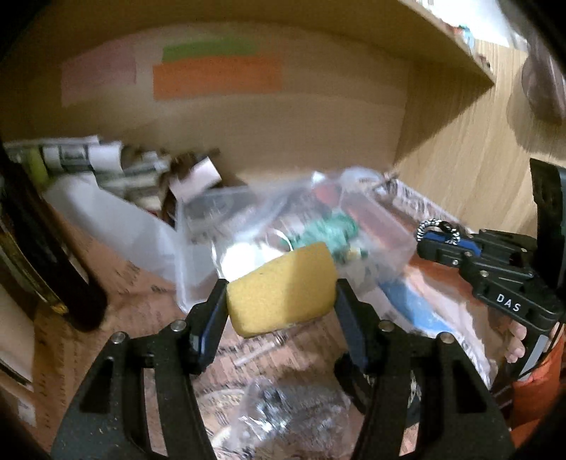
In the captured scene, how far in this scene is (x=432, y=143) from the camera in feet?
1.19

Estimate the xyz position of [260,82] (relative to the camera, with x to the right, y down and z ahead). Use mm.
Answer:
(-35, -235, 292)

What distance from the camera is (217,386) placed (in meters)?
0.15

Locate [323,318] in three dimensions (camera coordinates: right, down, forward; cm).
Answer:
(4.4, 9.7, 21.8)

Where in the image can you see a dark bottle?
(42, 247)

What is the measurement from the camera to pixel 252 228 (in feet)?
1.07

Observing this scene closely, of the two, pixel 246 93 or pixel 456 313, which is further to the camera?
pixel 246 93

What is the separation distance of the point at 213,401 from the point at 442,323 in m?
0.28

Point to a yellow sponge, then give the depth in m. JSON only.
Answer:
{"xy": [283, 288], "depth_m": 0.104}

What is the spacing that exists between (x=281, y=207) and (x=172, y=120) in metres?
0.23

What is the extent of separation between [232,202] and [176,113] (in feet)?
0.57

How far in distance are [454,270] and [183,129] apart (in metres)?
0.50

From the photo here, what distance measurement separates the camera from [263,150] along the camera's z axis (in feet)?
1.21

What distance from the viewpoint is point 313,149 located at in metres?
0.40

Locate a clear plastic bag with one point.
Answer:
(301, 219)

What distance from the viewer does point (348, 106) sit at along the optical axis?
0.37 meters

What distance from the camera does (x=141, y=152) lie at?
0.857 feet

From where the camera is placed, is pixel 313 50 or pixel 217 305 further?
pixel 313 50

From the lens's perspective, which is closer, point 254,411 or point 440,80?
point 254,411

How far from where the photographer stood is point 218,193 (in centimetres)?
26.8
